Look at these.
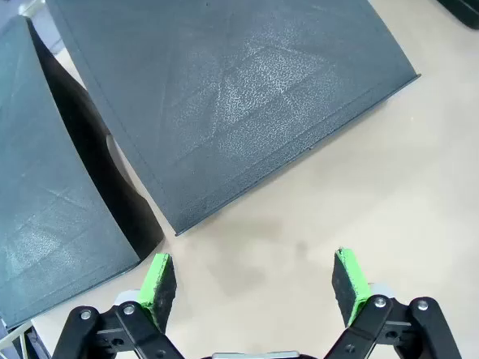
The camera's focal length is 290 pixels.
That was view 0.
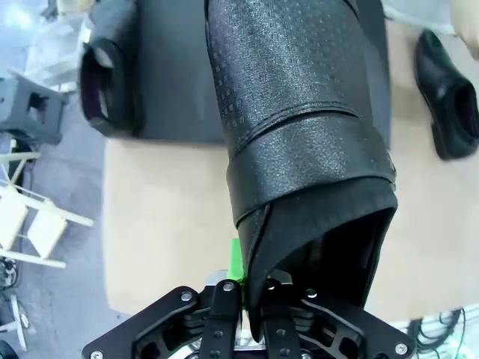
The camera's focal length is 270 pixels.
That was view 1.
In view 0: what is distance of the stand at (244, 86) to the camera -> I'd estimate 185 mm.
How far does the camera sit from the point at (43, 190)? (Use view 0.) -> The point at (43, 190) sits about 195 mm away.
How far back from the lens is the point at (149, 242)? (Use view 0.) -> Depth: 230 mm.
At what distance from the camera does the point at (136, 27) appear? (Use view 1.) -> 334 mm from the camera.
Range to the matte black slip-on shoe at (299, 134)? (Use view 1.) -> It's roughly 88 mm from the lens.
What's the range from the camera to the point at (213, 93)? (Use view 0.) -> Somewhere near 186 mm.
